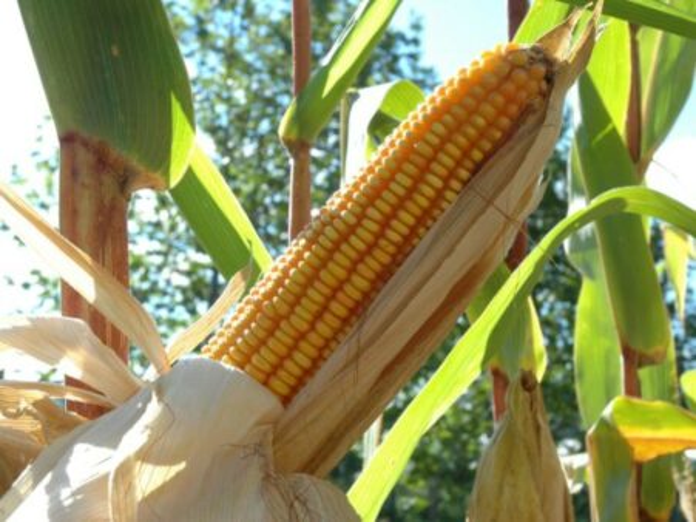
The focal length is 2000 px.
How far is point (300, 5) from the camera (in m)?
1.43
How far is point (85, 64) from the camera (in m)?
1.20
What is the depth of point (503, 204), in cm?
112.6
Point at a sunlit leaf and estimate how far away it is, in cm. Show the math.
Pixel: (219, 218)
Edge pixels: (192, 155), (253, 278)
Size in pixels = √((253 − 192)² + (278 − 155)²) = 137 px
Physical size ≈ 9.4 cm
Distance from the camera = focal length × physical size / size in pixels = 2000 × 9.4 / 137 = 137.2 cm
